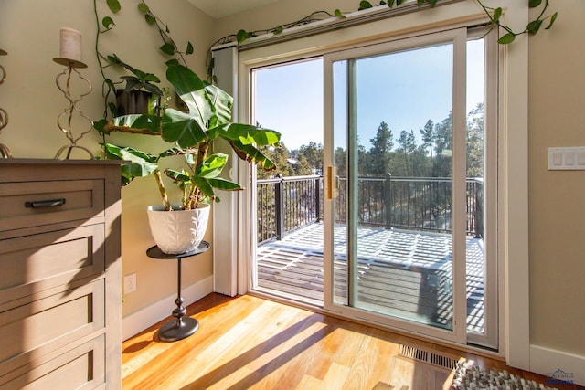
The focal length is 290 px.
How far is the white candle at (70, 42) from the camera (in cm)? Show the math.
Edges: (71, 28), (71, 60)
Real size ≈ 14.1 cm
Size in the image = 60 − 28 = 32 px
Distance from the camera = focal length × real size ÷ size in the image = 290 × 14.1 ÷ 32 = 127.8 cm
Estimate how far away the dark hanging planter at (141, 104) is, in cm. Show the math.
Edges: (115, 102), (160, 101)
Real size ≈ 27.3 cm
Size in the image = √((160 − 115)² + (102 − 101)²) = 45 px
Distance from the camera = focal length × real size ÷ size in the image = 290 × 27.3 ÷ 45 = 175.9 cm
